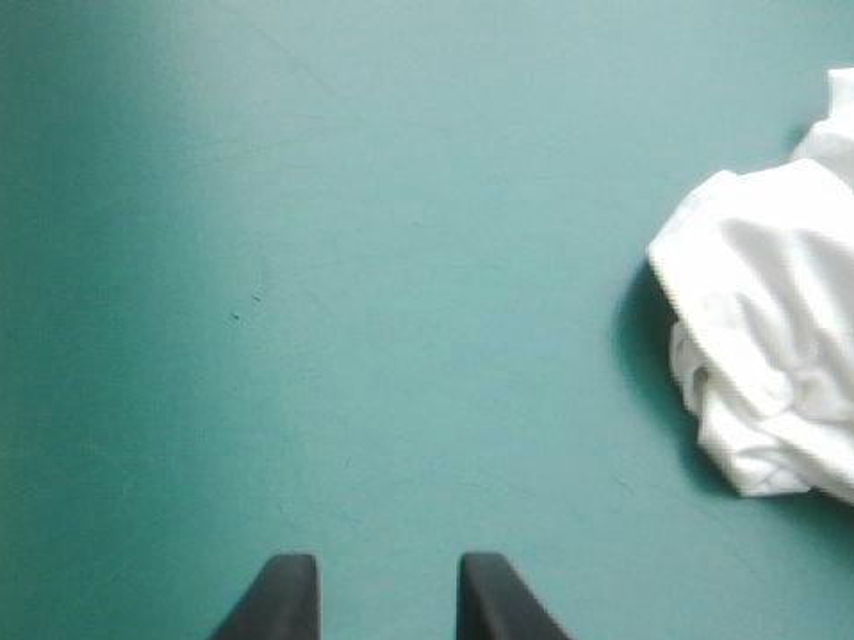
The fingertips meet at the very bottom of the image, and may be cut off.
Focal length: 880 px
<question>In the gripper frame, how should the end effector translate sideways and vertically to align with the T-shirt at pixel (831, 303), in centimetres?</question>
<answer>It's 17.8 cm to the right and 2.4 cm down.</answer>
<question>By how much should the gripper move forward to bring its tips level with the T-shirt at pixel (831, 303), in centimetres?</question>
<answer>Around 24.0 cm to go.</answer>
